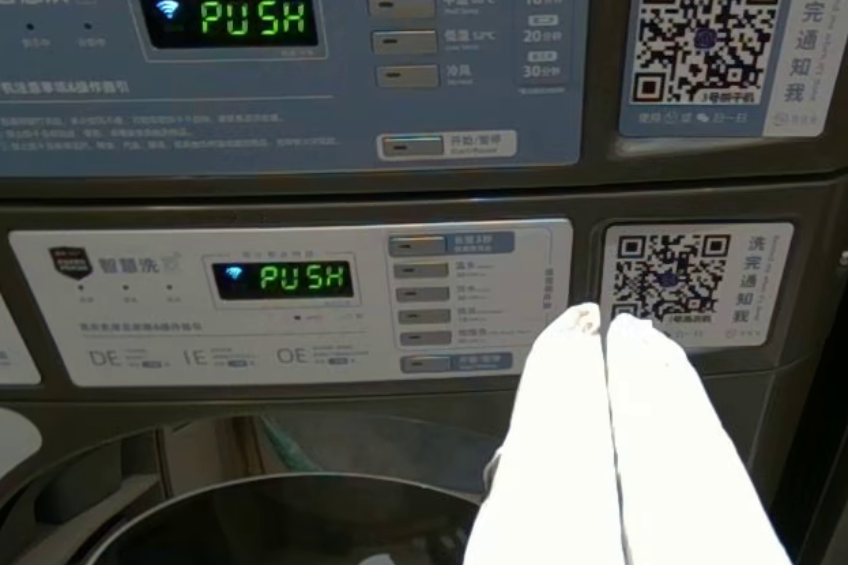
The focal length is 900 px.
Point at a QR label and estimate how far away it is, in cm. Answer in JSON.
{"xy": [711, 6], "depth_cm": 39.2}
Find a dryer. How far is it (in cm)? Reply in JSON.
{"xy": [166, 185], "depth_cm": 42.7}
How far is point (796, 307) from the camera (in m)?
0.525
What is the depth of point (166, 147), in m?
0.413
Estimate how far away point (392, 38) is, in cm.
38.4
